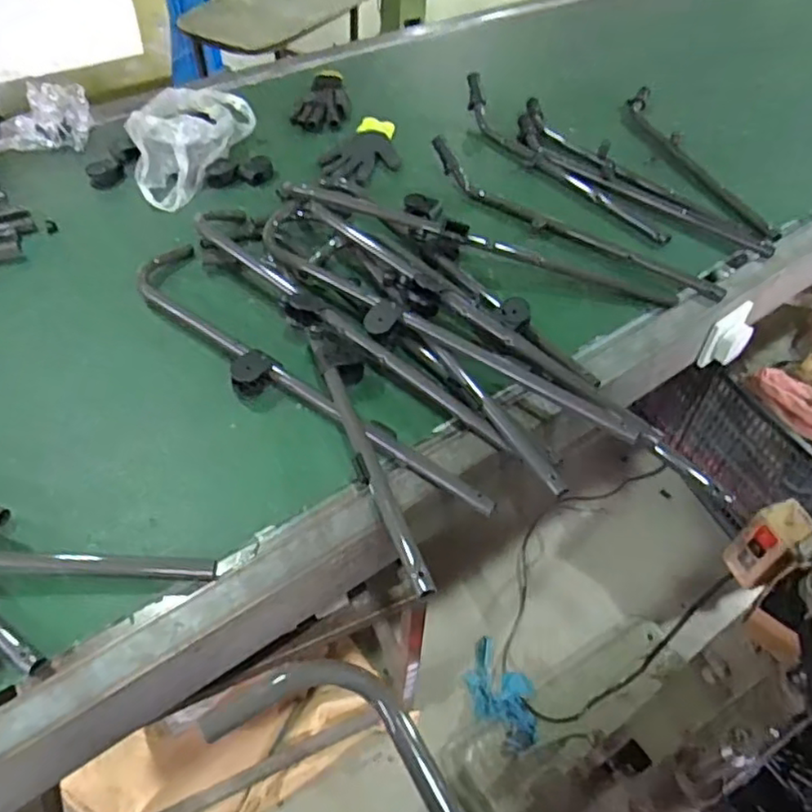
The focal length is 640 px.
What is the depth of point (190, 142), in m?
1.10
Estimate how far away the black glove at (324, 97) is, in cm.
133.1
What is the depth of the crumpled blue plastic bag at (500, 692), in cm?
134.9
